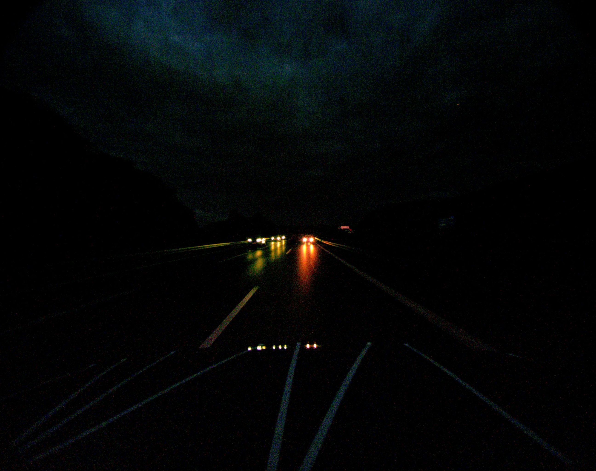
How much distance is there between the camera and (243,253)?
18966 mm

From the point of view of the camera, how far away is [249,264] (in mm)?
12249

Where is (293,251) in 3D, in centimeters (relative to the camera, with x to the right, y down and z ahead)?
(-51, 138, 2048)

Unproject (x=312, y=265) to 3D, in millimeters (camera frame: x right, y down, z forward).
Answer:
(737, 1503, 11344)

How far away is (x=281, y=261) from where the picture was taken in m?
13.4

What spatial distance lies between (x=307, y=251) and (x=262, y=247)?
9276 millimetres

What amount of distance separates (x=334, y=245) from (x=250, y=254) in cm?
843

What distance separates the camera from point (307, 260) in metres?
13.4

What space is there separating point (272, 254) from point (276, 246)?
11007mm

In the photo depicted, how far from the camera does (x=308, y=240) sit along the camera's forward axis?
4229cm

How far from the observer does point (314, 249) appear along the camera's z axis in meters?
22.8

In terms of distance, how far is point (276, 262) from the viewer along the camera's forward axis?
13.0 meters

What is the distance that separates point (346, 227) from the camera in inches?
2744

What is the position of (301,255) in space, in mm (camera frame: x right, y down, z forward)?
(178, 1429, 16658)

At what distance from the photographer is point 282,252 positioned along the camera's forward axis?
20413mm
